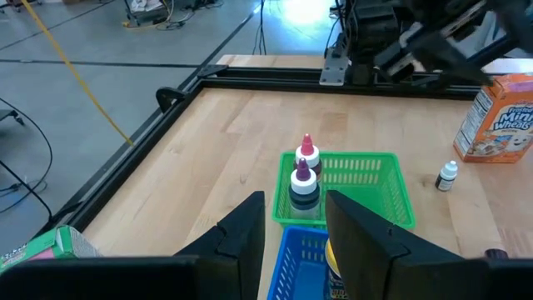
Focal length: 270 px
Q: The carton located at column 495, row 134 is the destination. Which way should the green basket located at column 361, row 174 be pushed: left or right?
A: right
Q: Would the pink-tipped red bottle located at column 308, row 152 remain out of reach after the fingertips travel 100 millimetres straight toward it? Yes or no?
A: yes
